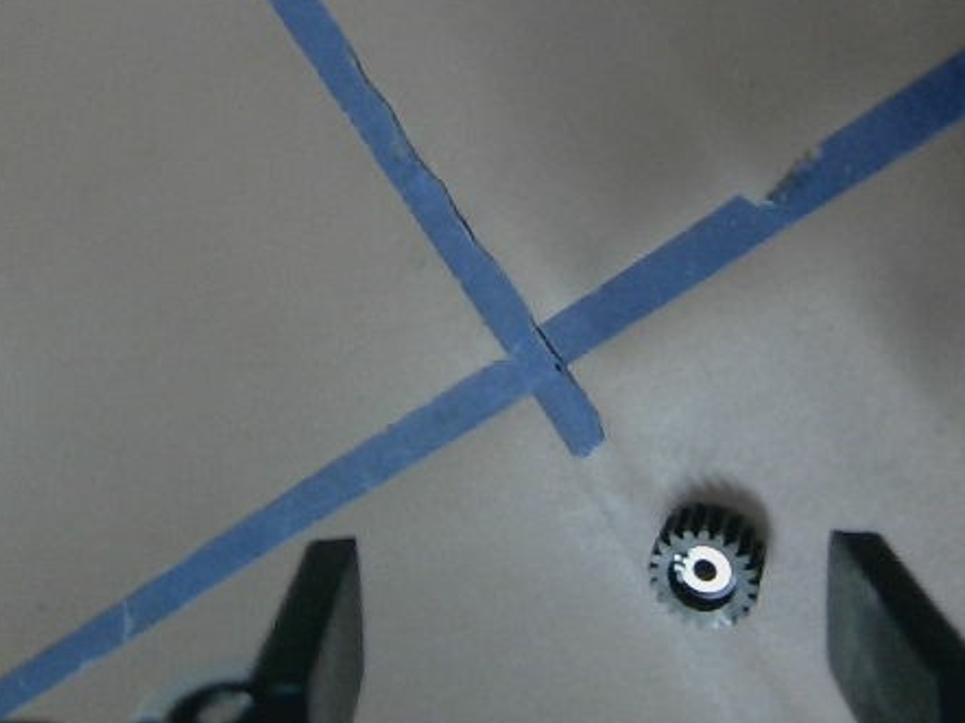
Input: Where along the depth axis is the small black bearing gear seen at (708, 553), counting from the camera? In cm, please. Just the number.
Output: 20.2
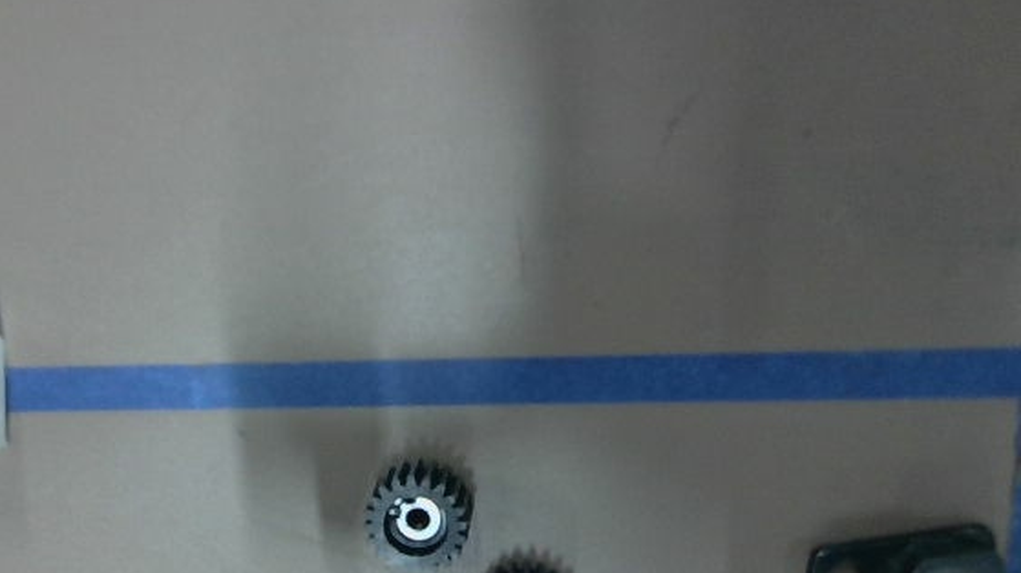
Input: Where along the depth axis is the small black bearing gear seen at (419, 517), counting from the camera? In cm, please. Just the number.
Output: 17.6
